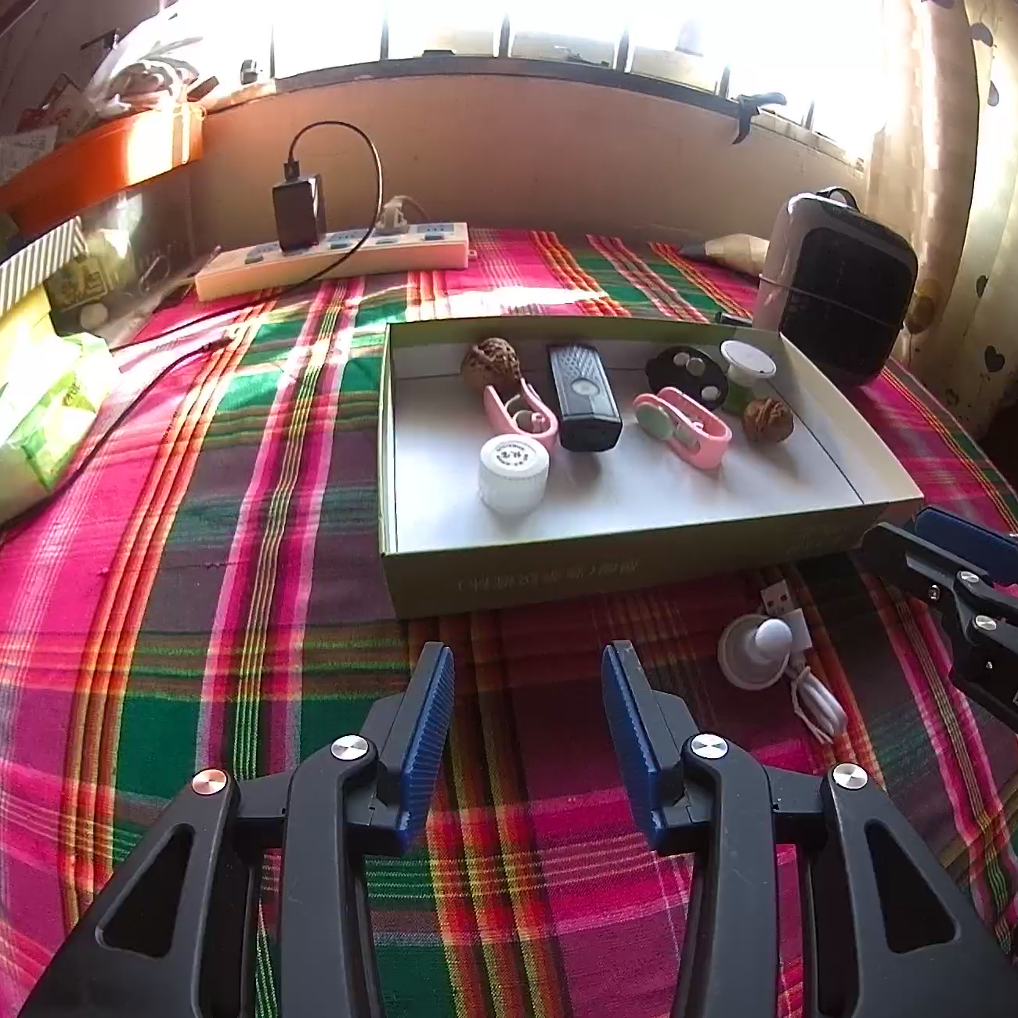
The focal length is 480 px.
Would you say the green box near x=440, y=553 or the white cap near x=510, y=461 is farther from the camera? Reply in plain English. Looking at the green box near x=440, y=553 and the white cap near x=510, y=461, the one further back is the white cap.
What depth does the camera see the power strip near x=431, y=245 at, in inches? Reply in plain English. The power strip near x=431, y=245 lies at roughly 13.7 inches from the camera.
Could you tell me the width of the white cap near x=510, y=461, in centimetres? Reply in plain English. Edge to edge, the white cap near x=510, y=461 spans 2.6 centimetres.
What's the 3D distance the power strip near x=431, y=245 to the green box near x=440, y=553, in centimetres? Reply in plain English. distance from the power strip near x=431, y=245 to the green box near x=440, y=553 is roughly 33.1 centimetres
